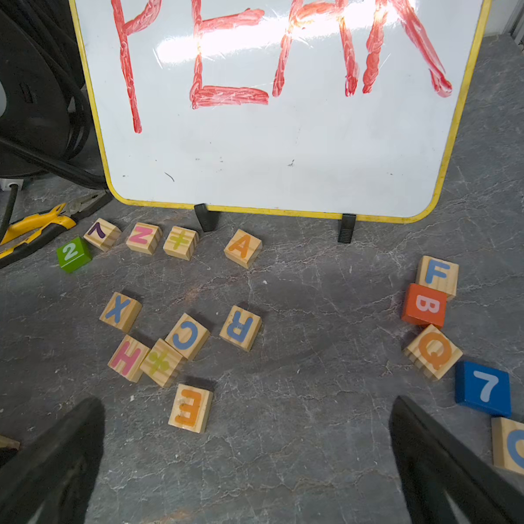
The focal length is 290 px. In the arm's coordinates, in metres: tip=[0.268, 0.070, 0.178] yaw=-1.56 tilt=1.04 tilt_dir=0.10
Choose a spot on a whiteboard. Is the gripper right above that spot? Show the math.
Whiteboard: at (311, 151)
Going straight down, the gripper lands at: (280, 441)
Gap right in the picture ≈ 0.047 m
Gap up in the picture ≈ 0.227 m
Picture right, in the arm's axes = (cos(yaw), sin(yaw)) = (cos(-1.56), sin(-1.56)) = (0.011, -1.000)
Picture up, in the arm's axes = (-sin(yaw), cos(yaw)) = (1.000, 0.011)
Move = gap right × picture right + gap up × picture up = 0.047 × (0.011, -1.000) + 0.227 × (1.000, 0.011) = (0.228, -0.045) m
Goal = tip + move = (0.268, 0.070) + (0.228, -0.045) = (0.496, 0.025) m
Distance to move = √(0.228² + (-0.045)²) = 0.232 m
Lined up (within 0.02 m)? 0.232 ≥ 0.02, so no
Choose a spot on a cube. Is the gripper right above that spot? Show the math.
Cube: at (75, 255)
Going straight down, the gripper lands at: (280, 441)
Gap right in the picture ≈ -0.227 m
Gap up in the picture ≈ 0.172 m
Picture right, in the arm's axes = (cos(yaw), sin(yaw)) = (cos(-1.56), sin(-1.56)) = (0.011, -1.000)
Picture up, in the arm's axes = (-sin(yaw), cos(yaw)) = (1.000, 0.011)
Move = gap right × picture right + gap up × picture up = -0.227 × (0.011, -1.000) + 0.172 × (1.000, 0.011) = (0.170, 0.229) m
Goal = tip + move = (0.268, 0.070) + (0.170, 0.229) = (0.438, 0.299) m
Distance to move = √(0.170² + 0.229²) = 0.285 m
Lined up (within 0.02 m)? 0.285 ≥ 0.02, so no
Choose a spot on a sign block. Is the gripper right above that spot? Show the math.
Sign block: at (482, 384)
Going straight down, the gripper lands at: (280, 441)
Gap right in the picture ≈ 0.156 m
Gap up in the picture ≈ 0.034 m
Picture right, in the arm's axes = (cos(yaw), sin(yaw)) = (cos(-1.56), sin(-1.56)) = (0.011, -1.000)
Picture up, in the arm's axes = (-sin(yaw), cos(yaw)) = (1.000, 0.011)
Move = gap right × picture right + gap up × picture up = 0.156 × (0.011, -1.000) + 0.034 × (1.000, 0.011) = (0.036, -0.156) m
Goal = tip + move = (0.268, 0.070) + (0.036, -0.156) = (0.304, -0.086) m
Distance to move = √(0.036² + (-0.156)²) = 0.160 m
Lined up (within 0.02 m)? 0.160 ≥ 0.02, so no
